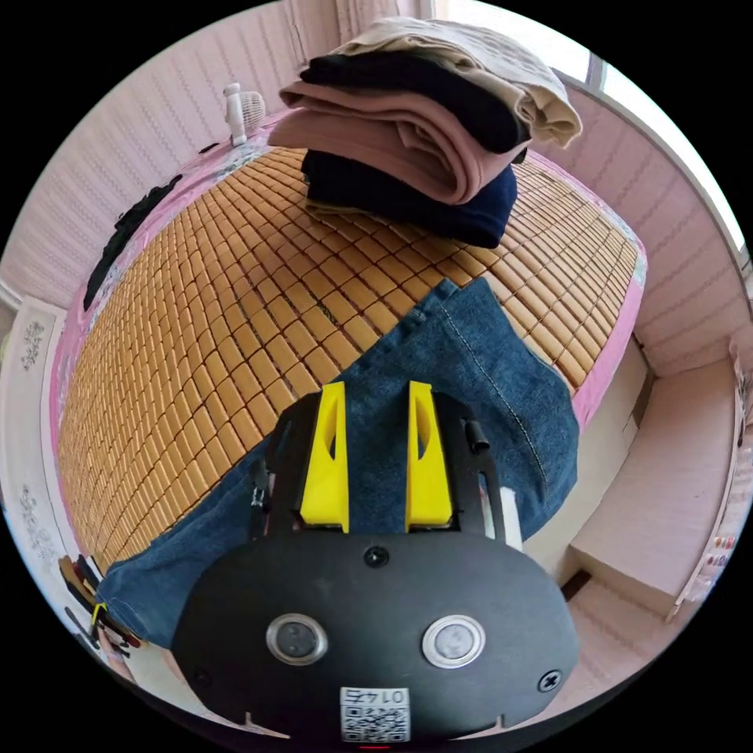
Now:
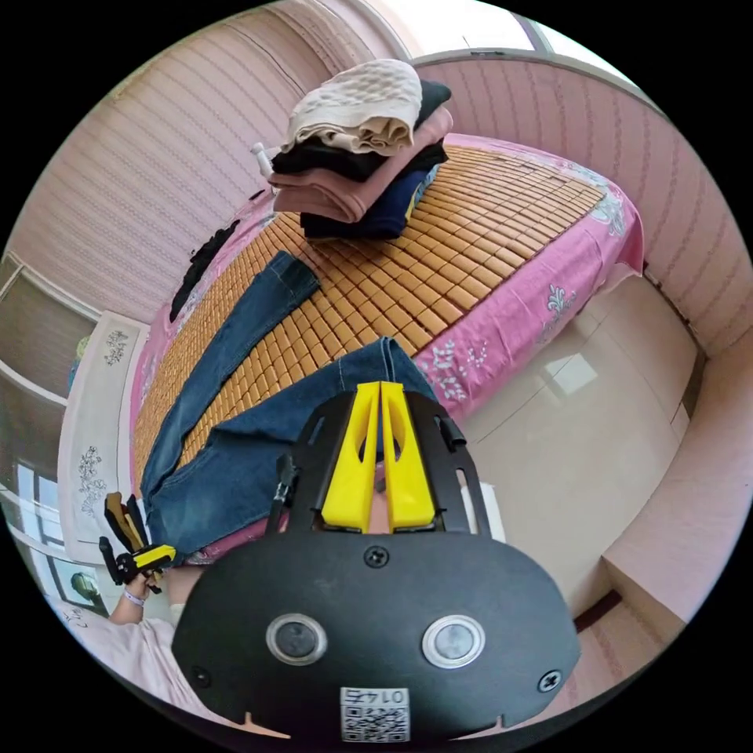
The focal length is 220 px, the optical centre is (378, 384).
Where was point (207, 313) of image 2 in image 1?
[125, 305]
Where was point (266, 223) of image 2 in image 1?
[220, 176]
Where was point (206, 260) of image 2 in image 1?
[133, 225]
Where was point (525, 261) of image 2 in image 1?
[611, 330]
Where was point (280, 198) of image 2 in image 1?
[290, 123]
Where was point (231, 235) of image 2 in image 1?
[169, 193]
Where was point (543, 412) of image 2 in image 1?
hidden
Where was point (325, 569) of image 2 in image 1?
on the gripper
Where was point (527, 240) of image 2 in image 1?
[608, 302]
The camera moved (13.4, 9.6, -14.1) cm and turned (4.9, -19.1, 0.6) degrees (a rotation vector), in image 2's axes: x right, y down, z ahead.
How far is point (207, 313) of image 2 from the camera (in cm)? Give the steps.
Same point in image 1: (125, 305)
Lens distortion: too large to triangulate
Estimated depth ≈ 56.7 cm
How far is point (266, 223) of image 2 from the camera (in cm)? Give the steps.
Same point in image 1: (220, 176)
Lens distortion: too large to triangulate
Estimated depth ≈ 62.9 cm
